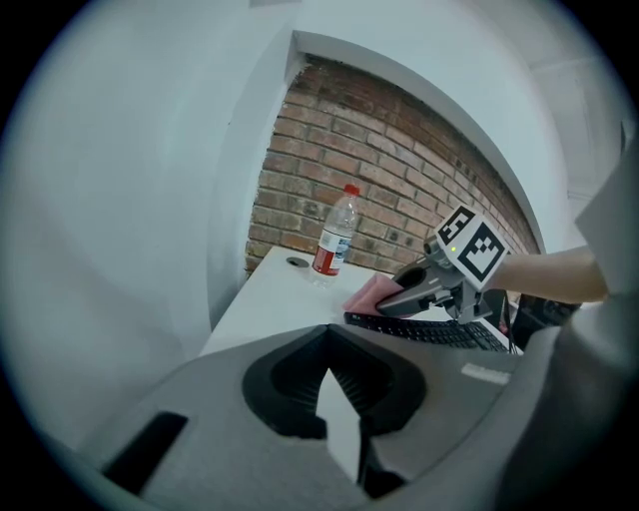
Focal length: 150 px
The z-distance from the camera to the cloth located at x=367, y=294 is 22 cm.
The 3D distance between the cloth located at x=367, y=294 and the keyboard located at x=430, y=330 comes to 16 cm.
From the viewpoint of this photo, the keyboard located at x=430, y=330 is 23 cm away.
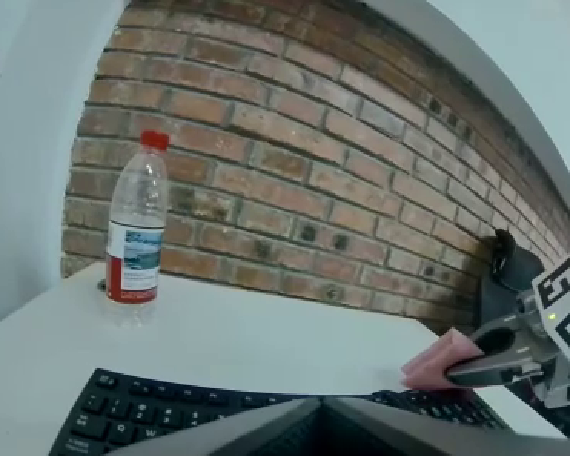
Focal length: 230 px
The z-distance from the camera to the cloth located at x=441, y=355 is 20 cm.
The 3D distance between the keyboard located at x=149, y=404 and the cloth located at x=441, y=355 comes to 29 cm.
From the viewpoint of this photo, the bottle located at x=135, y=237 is 24 cm away.
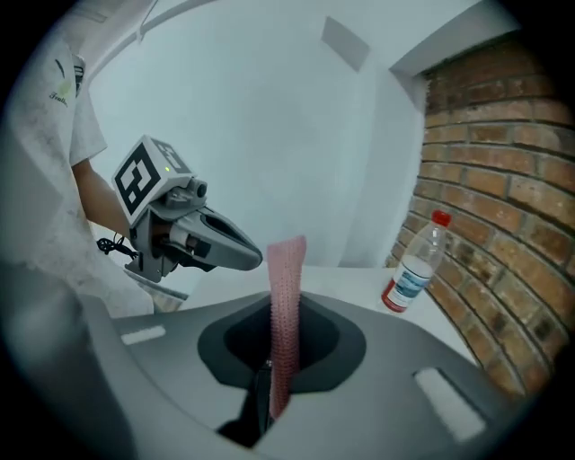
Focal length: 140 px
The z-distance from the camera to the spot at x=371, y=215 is 43 cm.
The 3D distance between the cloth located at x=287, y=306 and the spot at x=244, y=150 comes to 53 cm.
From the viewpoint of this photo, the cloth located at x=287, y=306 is 7 cm away.
